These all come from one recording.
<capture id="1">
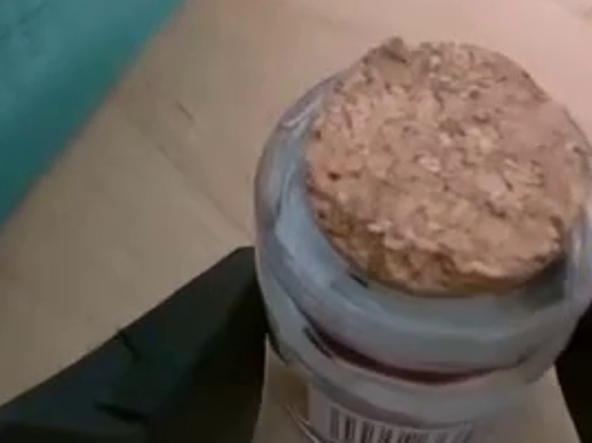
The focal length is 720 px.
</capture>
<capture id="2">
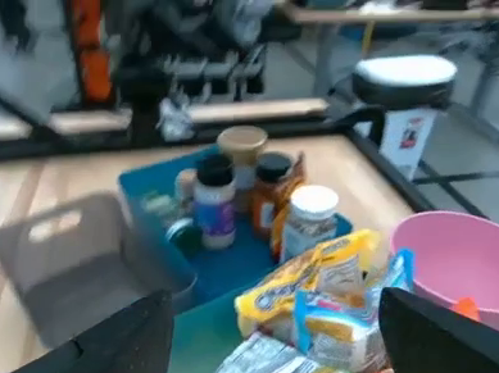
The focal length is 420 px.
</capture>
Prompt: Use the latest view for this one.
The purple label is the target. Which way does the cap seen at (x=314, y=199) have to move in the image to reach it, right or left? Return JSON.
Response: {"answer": "left"}

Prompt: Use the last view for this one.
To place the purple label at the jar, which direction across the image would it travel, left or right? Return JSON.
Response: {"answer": "right"}

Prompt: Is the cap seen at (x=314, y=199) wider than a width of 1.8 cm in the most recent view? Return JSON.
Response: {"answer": true}

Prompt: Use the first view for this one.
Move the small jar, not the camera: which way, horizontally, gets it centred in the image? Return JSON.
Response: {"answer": "left"}

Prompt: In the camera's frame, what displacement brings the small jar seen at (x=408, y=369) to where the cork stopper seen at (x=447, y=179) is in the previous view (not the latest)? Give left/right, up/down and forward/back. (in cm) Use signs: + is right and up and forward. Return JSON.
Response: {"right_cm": 0.3, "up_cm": 2.0, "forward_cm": -0.4}

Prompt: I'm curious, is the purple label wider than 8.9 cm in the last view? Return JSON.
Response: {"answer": false}

